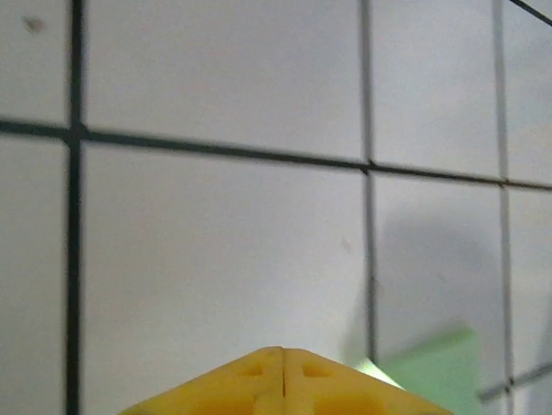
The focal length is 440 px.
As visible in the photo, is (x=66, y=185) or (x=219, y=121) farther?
(x=219, y=121)

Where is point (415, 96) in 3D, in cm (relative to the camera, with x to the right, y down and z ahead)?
(5.7, -4.5, 17.9)

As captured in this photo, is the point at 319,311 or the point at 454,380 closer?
the point at 319,311

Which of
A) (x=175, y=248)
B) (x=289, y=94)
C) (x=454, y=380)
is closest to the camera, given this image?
(x=175, y=248)

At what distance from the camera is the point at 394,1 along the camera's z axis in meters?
0.17

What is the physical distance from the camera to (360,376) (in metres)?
0.08

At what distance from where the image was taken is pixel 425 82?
0.601 ft

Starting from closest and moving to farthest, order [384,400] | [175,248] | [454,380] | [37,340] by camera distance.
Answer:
[384,400] → [37,340] → [175,248] → [454,380]

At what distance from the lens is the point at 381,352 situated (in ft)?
0.52

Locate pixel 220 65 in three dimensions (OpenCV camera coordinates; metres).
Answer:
(-0.016, -0.040, 0.125)

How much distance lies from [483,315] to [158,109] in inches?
6.81

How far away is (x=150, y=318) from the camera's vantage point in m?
0.11

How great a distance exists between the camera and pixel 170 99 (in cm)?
11.6

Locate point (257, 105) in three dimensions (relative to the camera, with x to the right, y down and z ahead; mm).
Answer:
(-6, -31, 132)

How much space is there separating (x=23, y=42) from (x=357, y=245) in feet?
0.38

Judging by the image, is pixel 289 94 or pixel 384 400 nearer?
pixel 384 400

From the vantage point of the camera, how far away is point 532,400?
0.23 meters

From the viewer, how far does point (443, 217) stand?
0.19 metres

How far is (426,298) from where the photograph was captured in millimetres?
177

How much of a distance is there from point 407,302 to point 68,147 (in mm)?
131

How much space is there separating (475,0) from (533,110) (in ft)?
0.24

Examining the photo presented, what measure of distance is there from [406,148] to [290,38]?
0.07 meters
